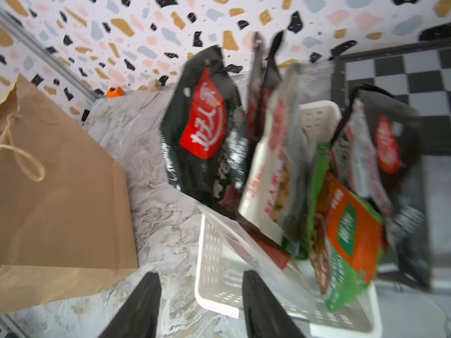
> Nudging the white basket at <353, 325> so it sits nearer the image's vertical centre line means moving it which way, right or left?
left
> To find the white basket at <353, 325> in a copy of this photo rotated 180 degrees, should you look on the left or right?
left
